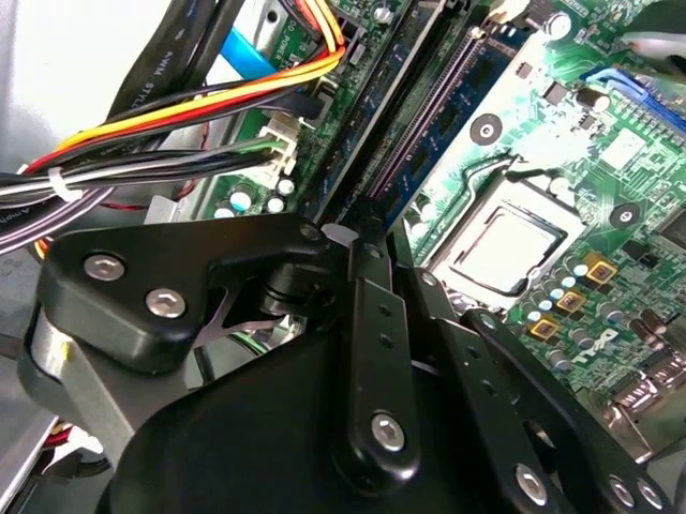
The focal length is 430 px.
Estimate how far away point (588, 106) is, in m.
0.144
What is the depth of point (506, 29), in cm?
12.6
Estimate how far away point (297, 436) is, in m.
0.067
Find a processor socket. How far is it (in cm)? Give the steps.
Location: (516, 230)
Opposite edges: (461, 292), (548, 195)
Size in pixels = √((548 - 461)² + (292 - 195)²) = 130 px
Real size ≈ 5.4 cm
Distance = focal length × real size / size in pixels = 430 × 5.4 / 130 = 17.9 cm
